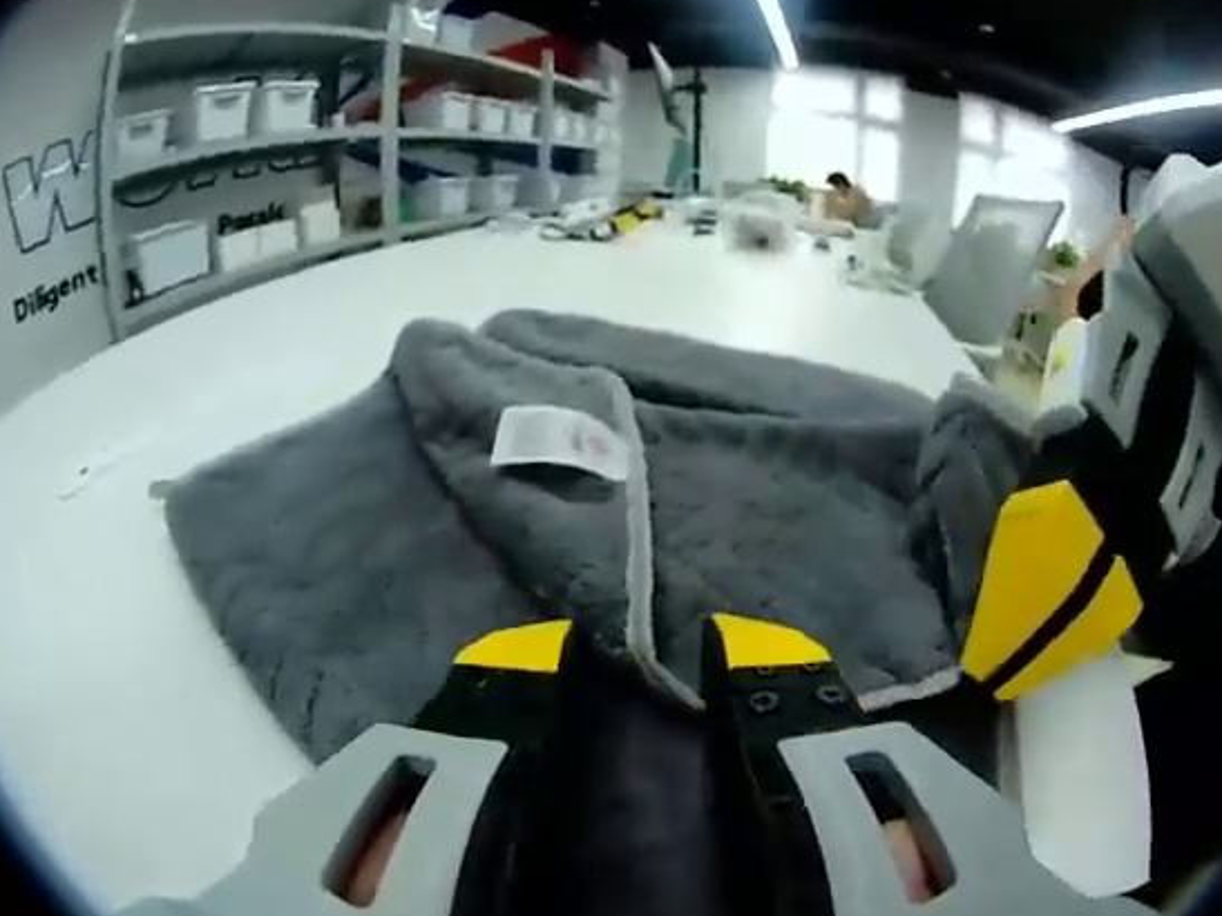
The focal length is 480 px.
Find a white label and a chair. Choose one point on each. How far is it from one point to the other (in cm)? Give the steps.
White label: at (561, 443), depth ≈ 17.8 cm
Chair: at (984, 269), depth ≈ 84.0 cm
Difference across the image ≈ 89.9 cm
Depth difference = 84.0 - 17.8 = 66.2 cm
Total distance = √(difference across the image² + depth difference²) = √(89.9² + 66.2²) = 111.6 cm
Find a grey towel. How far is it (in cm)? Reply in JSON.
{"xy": [760, 483], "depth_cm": 19.7}
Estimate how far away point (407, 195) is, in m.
2.658
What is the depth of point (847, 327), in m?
0.461
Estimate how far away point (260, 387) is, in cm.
28.0
